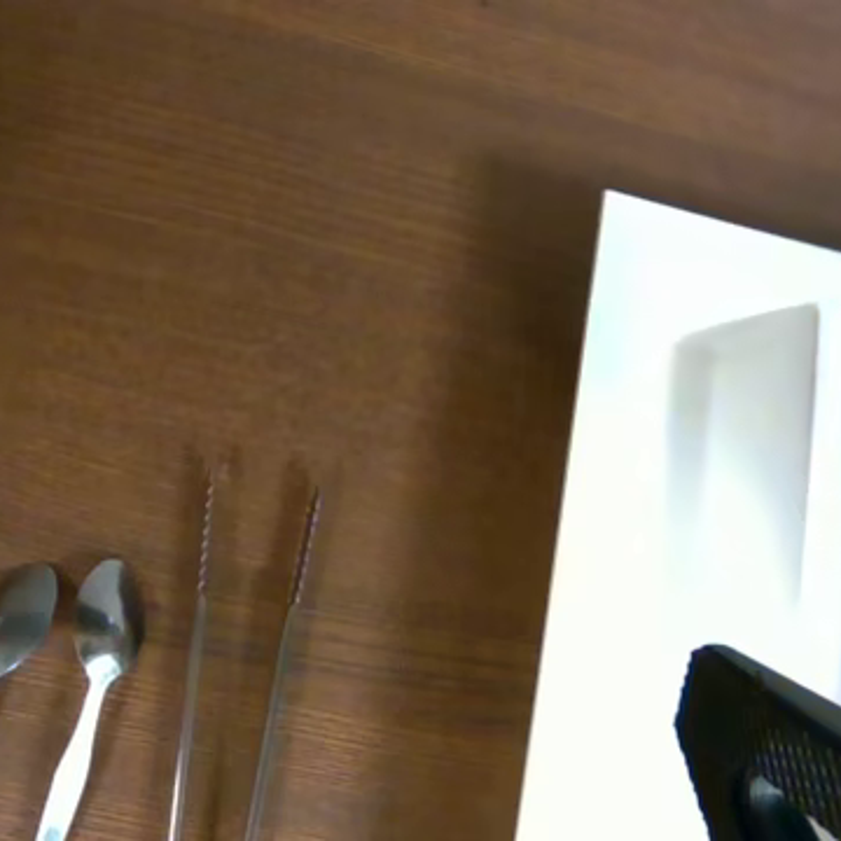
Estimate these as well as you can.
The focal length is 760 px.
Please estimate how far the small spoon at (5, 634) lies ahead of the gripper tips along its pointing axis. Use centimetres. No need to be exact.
The along-axis distance from the fingertips to the small spoon at (5, 634) works out to 13 centimeters.
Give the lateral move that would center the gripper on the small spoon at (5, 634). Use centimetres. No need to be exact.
With respect to the gripper tips, the lateral displacement of the small spoon at (5, 634) is 11 centimeters to the left.
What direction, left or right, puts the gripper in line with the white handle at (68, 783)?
The side of the gripper that the white handle at (68, 783) is on is the left.
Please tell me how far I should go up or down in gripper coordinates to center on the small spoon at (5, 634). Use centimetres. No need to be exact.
In gripper coordinates, the vertical correction needed to align with the small spoon at (5, 634) is 11 centimeters down.
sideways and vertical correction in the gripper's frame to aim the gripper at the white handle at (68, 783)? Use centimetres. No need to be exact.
The sideways and vertical offset from the gripper's axis to the white handle at (68, 783) is 9 centimeters to the left and 16 centimeters down.
